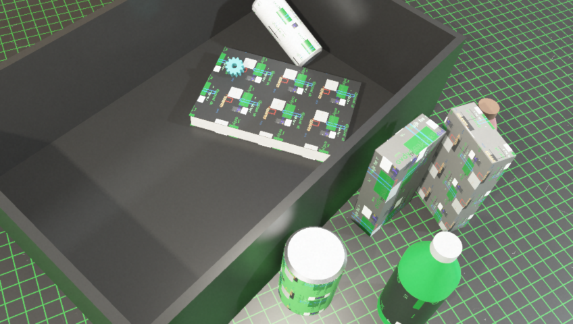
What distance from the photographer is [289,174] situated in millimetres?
816

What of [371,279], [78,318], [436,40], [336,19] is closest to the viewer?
[78,318]

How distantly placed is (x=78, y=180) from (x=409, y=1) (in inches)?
28.35

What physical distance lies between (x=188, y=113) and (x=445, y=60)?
0.402m

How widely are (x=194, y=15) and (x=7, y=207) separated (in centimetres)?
46.9

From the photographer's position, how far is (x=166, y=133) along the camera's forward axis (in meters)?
0.841

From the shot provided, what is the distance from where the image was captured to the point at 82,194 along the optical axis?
2.515ft

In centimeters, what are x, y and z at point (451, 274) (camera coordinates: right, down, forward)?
(17.7, 12.0, 57.8)

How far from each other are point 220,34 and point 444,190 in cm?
49.3

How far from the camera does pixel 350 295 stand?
0.715 m

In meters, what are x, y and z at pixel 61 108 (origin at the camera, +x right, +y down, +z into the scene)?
(-0.329, -0.078, 0.788)

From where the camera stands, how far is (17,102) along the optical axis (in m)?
0.719

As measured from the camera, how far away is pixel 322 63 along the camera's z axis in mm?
960

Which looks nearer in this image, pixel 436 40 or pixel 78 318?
pixel 78 318

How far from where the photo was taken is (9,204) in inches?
22.13

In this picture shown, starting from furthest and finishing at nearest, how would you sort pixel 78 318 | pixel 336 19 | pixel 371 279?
pixel 336 19
pixel 371 279
pixel 78 318

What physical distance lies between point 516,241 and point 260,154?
398 mm

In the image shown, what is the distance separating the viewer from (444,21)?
106.0 cm

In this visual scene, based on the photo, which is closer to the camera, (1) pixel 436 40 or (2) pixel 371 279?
(2) pixel 371 279

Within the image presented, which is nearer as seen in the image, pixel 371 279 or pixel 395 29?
pixel 371 279

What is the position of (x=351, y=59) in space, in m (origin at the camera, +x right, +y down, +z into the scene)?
(0.113, -0.181, 0.949)

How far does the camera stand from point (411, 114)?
0.794 m

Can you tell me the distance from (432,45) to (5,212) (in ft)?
2.013
